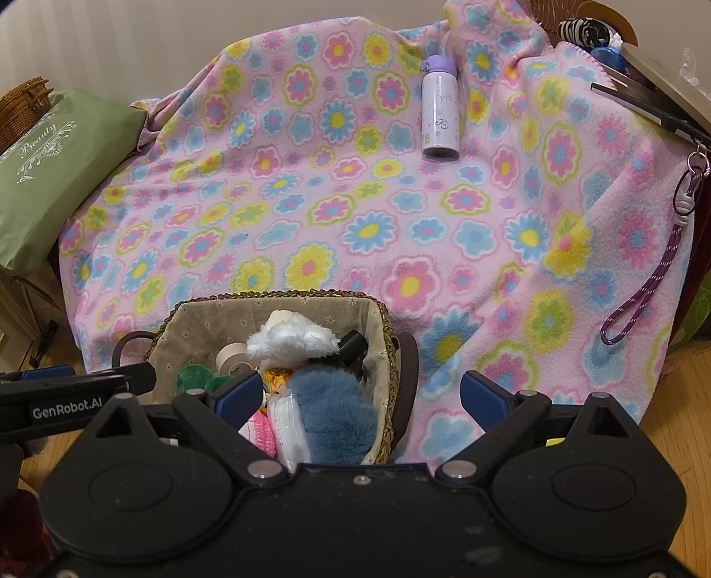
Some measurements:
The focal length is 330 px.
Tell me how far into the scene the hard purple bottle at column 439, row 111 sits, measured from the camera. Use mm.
around 468 mm

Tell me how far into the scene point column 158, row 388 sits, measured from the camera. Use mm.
around 273 mm

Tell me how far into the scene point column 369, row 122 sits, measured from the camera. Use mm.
around 526 mm

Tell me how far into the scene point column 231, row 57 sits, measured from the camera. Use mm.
around 474 mm

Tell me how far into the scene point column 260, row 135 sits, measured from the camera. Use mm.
around 545 mm

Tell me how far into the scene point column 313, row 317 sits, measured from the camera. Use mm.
around 321 mm

